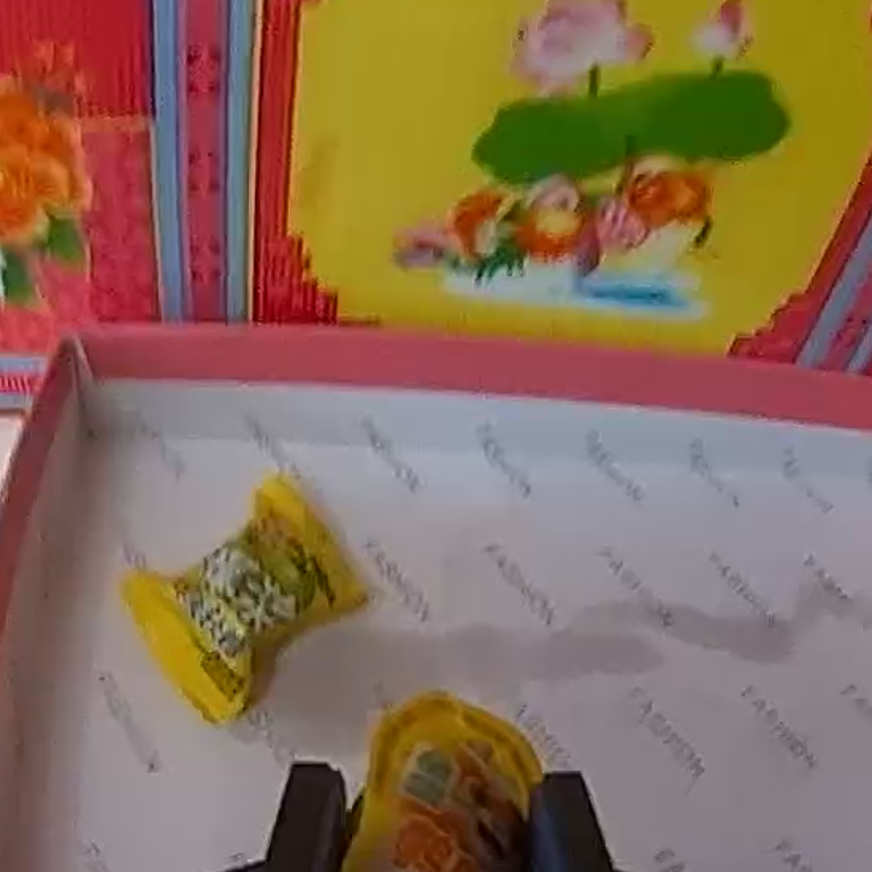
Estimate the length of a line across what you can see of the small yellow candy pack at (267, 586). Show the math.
Actual size: about 4.4 cm
Opposite edges: (157, 665), (336, 539)
Size in pixels = sqrt((336 - 157)^2 + (665 - 539)^2) = 219 px
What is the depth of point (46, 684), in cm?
17.8
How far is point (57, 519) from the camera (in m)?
0.193
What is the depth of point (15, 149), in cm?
16.7
